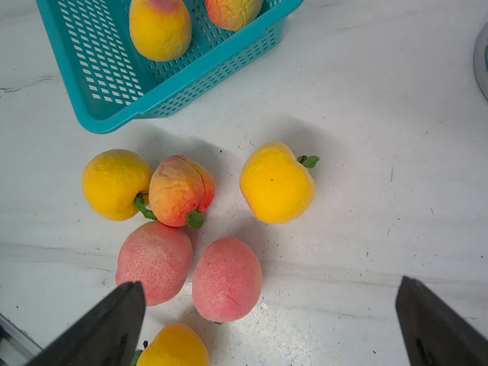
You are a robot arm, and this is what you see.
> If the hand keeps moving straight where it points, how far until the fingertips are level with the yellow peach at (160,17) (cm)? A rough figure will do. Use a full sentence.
For the fingertips to be even with the yellow peach at (160,17), the arm must advance 27 centimetres.
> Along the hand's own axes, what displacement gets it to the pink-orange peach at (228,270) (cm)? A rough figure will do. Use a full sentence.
Move 4 centimetres to the left, 13 centimetres down and 12 centimetres forward.
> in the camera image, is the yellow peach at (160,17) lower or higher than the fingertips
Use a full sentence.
The yellow peach at (160,17) is higher in the camera image.
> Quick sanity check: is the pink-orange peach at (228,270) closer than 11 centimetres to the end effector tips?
no
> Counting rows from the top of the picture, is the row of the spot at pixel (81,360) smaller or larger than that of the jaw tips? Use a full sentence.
The row number is larger for the spot at pixel (81,360).
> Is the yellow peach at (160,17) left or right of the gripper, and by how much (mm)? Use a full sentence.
The arm's lateral step to align the jaws with the yellow peach at (160,17) is 126 millimetres to the left.
